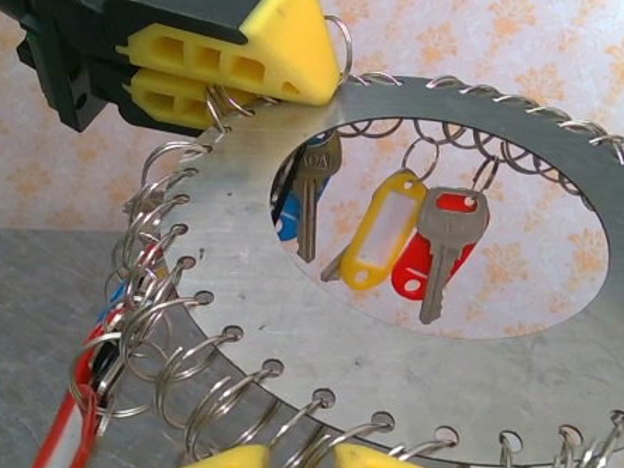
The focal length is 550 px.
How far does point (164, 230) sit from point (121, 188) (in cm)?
76.9

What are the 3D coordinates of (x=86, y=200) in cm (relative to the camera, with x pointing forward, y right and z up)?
(81.9, -33.7, 4.9)

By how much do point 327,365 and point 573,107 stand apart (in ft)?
1.92

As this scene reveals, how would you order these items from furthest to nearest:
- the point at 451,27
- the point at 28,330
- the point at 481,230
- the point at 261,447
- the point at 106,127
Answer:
the point at 106,127 > the point at 451,27 > the point at 28,330 > the point at 481,230 > the point at 261,447

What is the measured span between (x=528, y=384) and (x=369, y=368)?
0.101ft

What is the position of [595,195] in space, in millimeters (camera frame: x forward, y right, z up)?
(152, 78, 11)

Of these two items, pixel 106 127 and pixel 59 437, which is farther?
pixel 106 127

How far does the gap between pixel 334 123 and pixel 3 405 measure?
0.40m

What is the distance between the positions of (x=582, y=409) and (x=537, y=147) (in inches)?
3.57

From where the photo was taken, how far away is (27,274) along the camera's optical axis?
23.53 inches

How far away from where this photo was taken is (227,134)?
16.3cm

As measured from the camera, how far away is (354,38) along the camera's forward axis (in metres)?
0.77

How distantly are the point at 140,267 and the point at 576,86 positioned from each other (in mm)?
593

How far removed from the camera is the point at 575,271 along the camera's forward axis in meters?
0.59

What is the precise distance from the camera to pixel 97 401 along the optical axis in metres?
0.13

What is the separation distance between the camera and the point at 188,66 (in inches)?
6.41

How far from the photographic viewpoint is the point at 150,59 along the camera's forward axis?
162mm

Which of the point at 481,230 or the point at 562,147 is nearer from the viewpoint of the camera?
the point at 562,147

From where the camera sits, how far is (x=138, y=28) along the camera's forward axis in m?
0.15

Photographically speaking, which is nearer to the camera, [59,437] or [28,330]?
[59,437]

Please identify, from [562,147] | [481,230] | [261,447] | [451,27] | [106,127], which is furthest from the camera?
[106,127]

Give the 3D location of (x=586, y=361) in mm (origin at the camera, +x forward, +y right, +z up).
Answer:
(109, 55, -26)

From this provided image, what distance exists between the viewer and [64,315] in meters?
0.56
